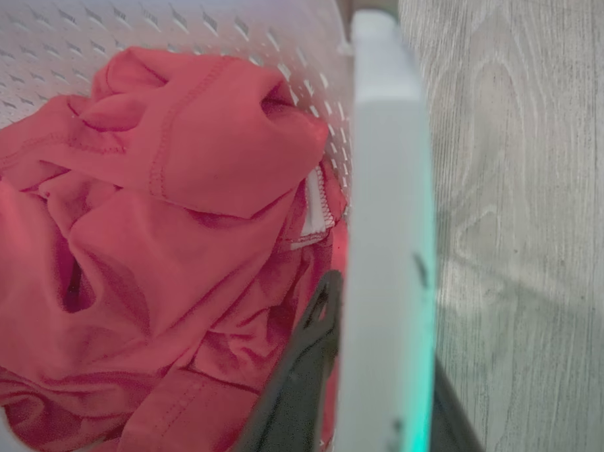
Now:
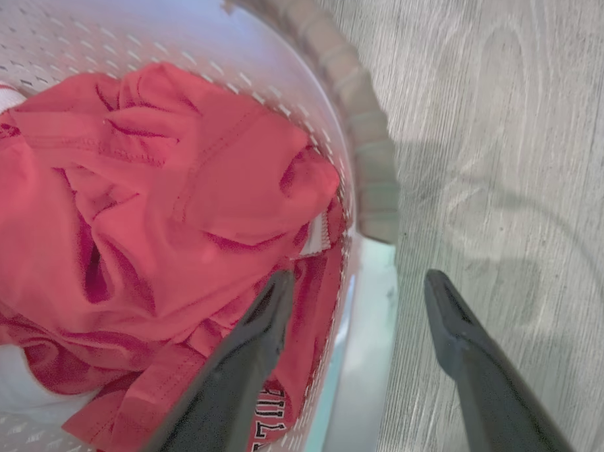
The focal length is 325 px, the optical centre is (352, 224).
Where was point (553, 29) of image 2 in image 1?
[540, 61]
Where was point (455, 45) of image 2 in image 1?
[448, 81]
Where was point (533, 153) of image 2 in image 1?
[538, 174]
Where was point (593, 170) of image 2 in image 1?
[601, 185]
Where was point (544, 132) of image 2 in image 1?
[545, 153]
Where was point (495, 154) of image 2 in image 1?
[499, 177]
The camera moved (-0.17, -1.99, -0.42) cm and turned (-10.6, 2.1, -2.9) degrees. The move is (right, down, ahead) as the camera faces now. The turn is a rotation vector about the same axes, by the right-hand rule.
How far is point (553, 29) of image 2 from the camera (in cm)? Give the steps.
Same point in image 1: (540, 61)
Lens distortion: too large to triangulate
Depth by eye ≈ 21.1 cm
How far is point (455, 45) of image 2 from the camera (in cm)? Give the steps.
Same point in image 1: (448, 81)
Lens distortion: small
Without the rotation = (448, 81) rotated by (10.6, -2.1, 2.9) degrees = (454, 10)
Shift in y = 10 - 45 = -35 px
Pixels from centre = 10 - 224 = -214 px
Depth = (focal length * move down - pixels from centre * move ahead) / shift = (325 * (-1.99) - (-214) * (-0.42)) / (-35) = (-646.75 - 89.88) / (-35) = -736.63 / (-35) = 21.0 cm
